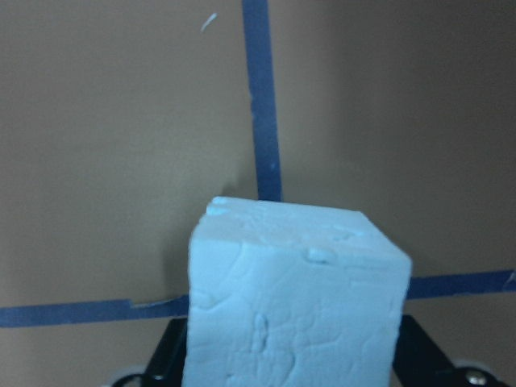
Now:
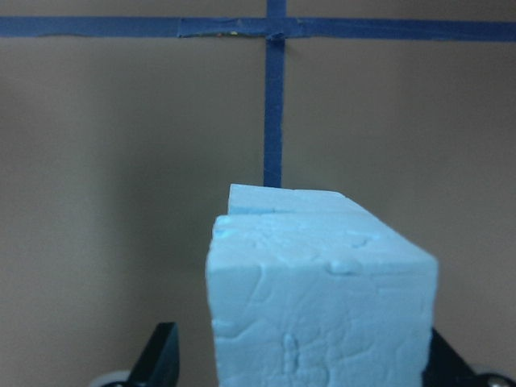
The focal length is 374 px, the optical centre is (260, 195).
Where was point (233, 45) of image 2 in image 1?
out of view
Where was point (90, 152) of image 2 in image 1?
out of view
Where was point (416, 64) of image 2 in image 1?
out of view
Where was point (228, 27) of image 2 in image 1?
out of view
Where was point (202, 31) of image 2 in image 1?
out of view
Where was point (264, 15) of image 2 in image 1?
out of view
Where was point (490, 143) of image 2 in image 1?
out of view
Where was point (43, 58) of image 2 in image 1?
out of view
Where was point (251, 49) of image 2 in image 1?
out of view
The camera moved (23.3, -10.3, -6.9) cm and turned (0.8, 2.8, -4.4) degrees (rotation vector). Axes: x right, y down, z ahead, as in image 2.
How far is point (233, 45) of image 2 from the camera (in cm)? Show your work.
In image 1: out of view, so can't triangulate
Depth ≈ 19.6 cm
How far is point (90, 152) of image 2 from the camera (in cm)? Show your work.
In image 1: out of view, so can't triangulate
Depth ≈ 20.5 cm
